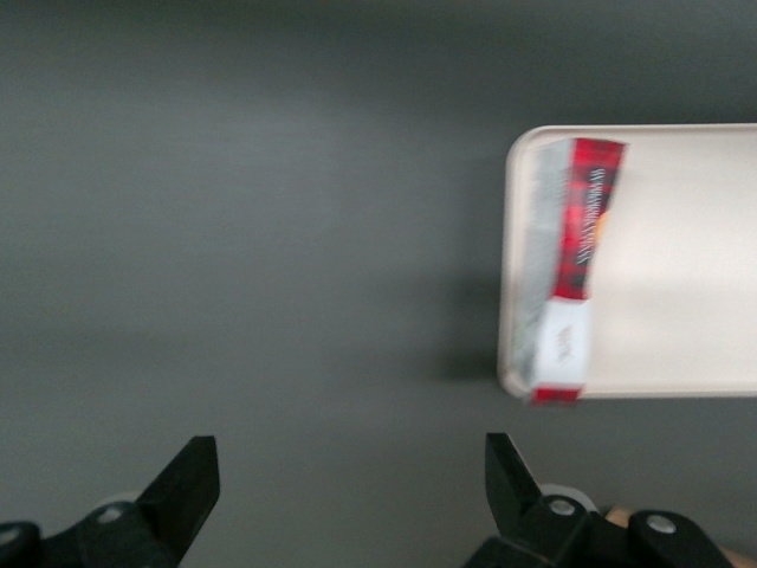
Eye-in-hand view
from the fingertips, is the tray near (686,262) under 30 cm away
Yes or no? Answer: No
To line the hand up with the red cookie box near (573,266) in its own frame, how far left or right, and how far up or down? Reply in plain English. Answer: It's 16.8 cm right and 3.6 cm up in the gripper's frame.
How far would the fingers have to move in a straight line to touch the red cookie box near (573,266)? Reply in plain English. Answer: Approximately 27.5 cm.
